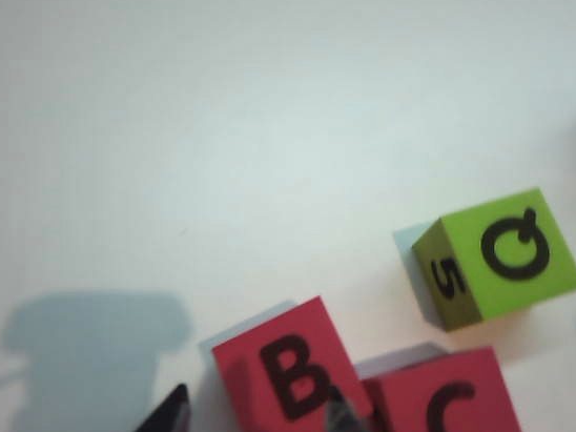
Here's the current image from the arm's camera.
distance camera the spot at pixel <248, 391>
Maybe 7.6 in.
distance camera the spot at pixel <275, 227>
Maybe 10.6 in.
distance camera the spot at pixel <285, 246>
Maybe 10.5 in.
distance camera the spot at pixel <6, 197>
Maybe 10.7 in.
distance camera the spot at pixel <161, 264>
Maybe 10.3 in.
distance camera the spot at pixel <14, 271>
Maybe 10.2 in.
